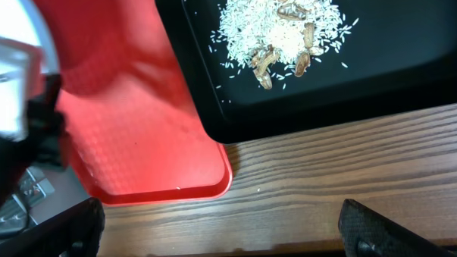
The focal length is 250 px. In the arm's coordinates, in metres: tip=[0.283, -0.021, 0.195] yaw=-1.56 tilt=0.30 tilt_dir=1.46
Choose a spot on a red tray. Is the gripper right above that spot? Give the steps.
Red tray: at (148, 159)
Going straight down, the gripper lands at: (276, 84)
Offset right in the picture: about -0.185 m
Offset up in the picture: about -0.135 m
Picture right, in the arm's axes = (cos(yaw), sin(yaw)) = (cos(-1.56), sin(-1.56)) = (0.011, -1.000)
Picture up, in the arm's axes = (-sin(yaw), cos(yaw)) = (1.000, 0.011)
Move = offset right * picture right + offset up * picture up = -0.185 * (0.011, -1.000) + (-0.135) * (1.000, 0.011) = (-0.137, 0.184) m
Target = tip + move = (0.283, -0.021) + (-0.137, 0.184) = (0.146, 0.163) m
Distance to move = sqrt((-0.137)^2 + 0.184^2) = 0.229 m
Lined up (within 0.02 m)? 0.229 >= 0.02, so no
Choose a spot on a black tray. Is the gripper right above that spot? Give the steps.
Black tray: at (402, 54)
Going straight down, the gripper lands at: (276, 84)
Offset right in the picture: about 0.112 m
Offset up in the picture: about 0.039 m
Picture right, in the arm's axes = (cos(yaw), sin(yaw)) = (cos(-1.56), sin(-1.56)) = (0.011, -1.000)
Picture up, in the arm's axes = (-sin(yaw), cos(yaw)) = (1.000, 0.011)
Move = offset right * picture right + offset up * picture up = 0.112 * (0.011, -1.000) + 0.039 * (1.000, 0.011) = (0.040, -0.112) m
Target = tip + move = (0.283, -0.021) + (0.040, -0.112) = (0.323, -0.133) m
Distance to move = sqrt(0.040^2 + (-0.112)^2) = 0.119 m
Lined up (within 0.02 m)? 0.119 >= 0.02, so no
